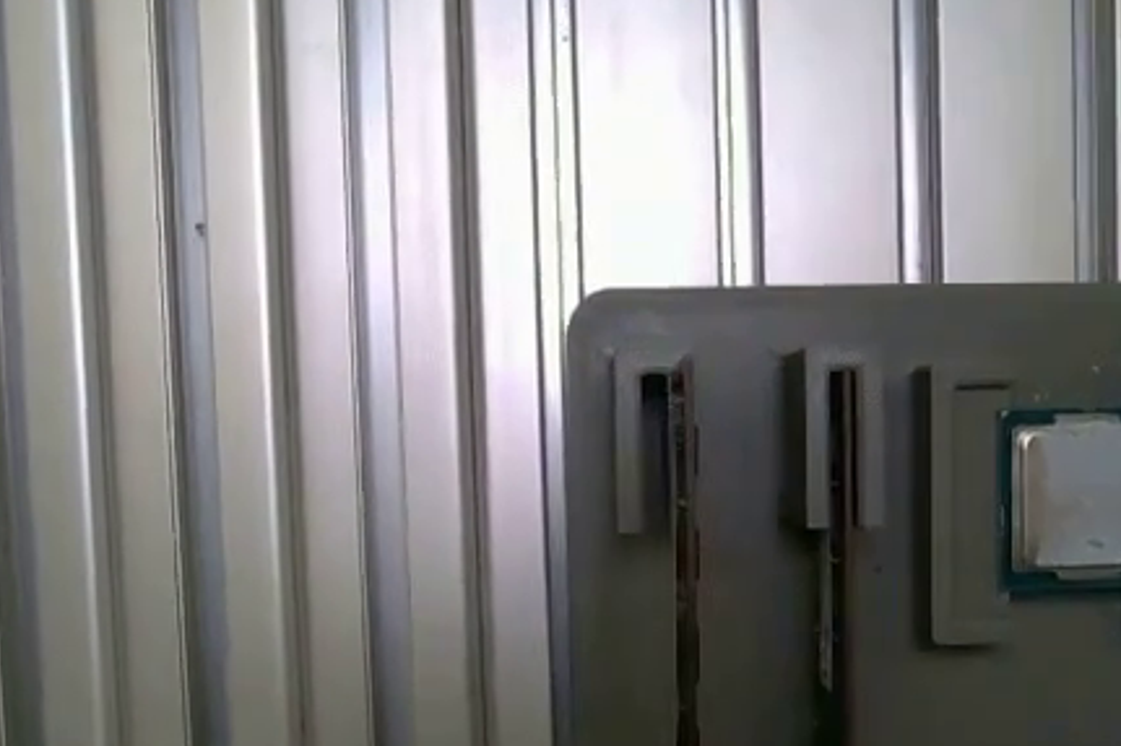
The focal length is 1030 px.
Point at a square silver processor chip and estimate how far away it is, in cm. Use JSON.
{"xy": [1088, 471], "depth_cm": 20.6}
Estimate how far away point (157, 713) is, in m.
0.222
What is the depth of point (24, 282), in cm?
21.6
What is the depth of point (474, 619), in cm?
22.3
